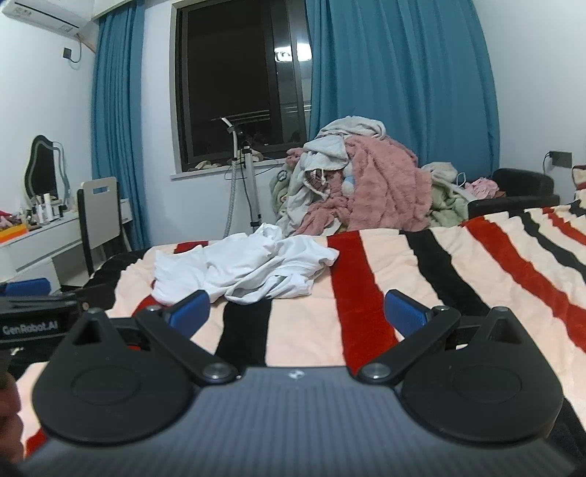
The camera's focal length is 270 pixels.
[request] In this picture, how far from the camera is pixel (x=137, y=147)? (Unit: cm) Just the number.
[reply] 173
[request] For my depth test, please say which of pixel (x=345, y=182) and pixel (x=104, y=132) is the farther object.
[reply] pixel (x=104, y=132)
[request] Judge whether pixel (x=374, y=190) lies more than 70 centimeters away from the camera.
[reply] yes
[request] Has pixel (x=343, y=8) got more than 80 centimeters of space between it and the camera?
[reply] yes
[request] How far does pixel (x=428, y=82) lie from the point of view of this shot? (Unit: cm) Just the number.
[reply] 154
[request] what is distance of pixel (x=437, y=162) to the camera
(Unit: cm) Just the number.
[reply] 158
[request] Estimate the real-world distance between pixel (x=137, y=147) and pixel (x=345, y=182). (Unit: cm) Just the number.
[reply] 155
